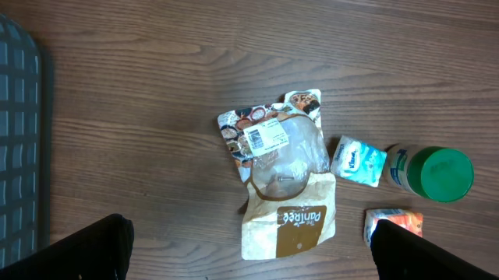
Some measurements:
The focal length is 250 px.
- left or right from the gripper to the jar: right
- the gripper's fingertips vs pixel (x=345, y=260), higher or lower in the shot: higher
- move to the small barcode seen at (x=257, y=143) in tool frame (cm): right by 1; down by 7; forward by 21
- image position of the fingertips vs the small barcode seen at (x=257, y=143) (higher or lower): lower
